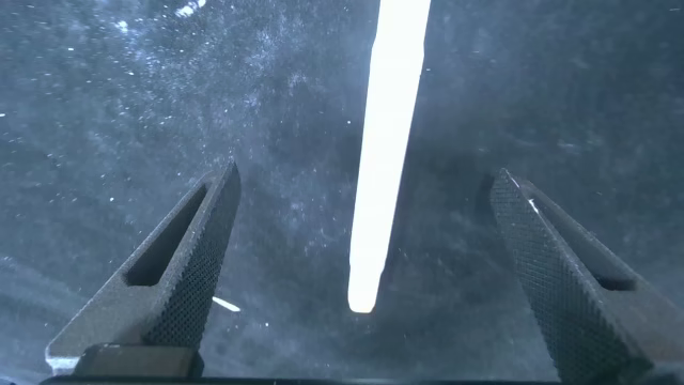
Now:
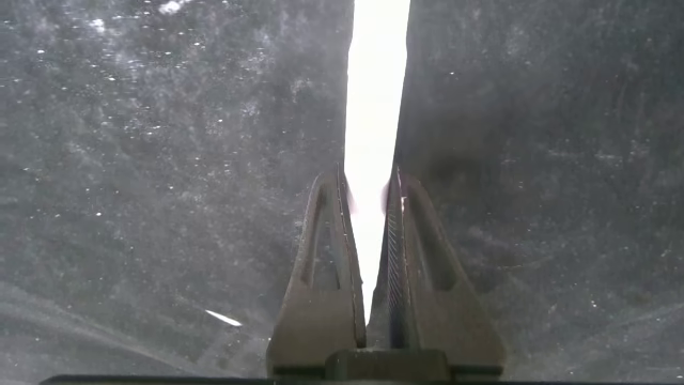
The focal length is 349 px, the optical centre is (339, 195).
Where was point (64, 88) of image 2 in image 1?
[89, 81]
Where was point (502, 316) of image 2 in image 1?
[484, 300]
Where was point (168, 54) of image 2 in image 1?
[182, 51]
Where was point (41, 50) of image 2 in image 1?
[71, 48]
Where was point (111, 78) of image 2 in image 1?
[131, 73]
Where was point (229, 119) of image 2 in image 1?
[233, 109]
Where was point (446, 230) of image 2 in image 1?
[428, 215]
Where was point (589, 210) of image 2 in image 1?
[556, 196]
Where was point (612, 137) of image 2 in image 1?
[572, 128]
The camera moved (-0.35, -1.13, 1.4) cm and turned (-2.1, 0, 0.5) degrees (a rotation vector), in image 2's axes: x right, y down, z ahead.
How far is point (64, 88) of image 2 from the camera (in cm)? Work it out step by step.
Match in image 1: (89, 81)
Lens distortion: small
Without the rotation = (89, 81) rotated by (2.1, 0, -0.5) degrees = (85, 69)
Disparity in x = 85 - 64 = 21 px
Pixels from centre = 85 - 339 = -254 px
Depth = (focal length * move right - pixels from centre * move ahead) / disparity = (349 * (-0.35) - (-254) * 1.4) / 21 = (-122.15 - (-355.6)) / 21 = 233.45 / 21 = 11.1 cm
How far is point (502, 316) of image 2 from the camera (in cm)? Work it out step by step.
Match in image 1: (484, 300)
Lens distortion: small
Without the rotation = (484, 300) rotated by (2.1, 0, -0.5) degrees = (483, 285)
Disparity in y = 285 - 316 = -31 px
Pixels from centre = 285 - 195 = 90 px
Depth = (focal length * move down - pixels from centre * move ahead) / disparity = (349 * (-1.13) - 90 * 1.4) / (-31) = (-394.37 - 126) / (-31) = -520.37 / (-31) = 16.8 cm
